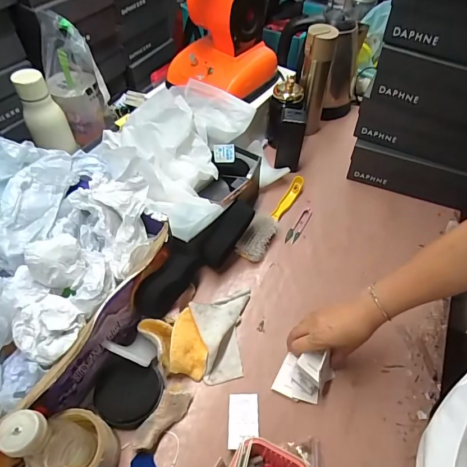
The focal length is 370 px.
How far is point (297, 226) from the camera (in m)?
0.762
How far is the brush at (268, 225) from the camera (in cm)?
75.7
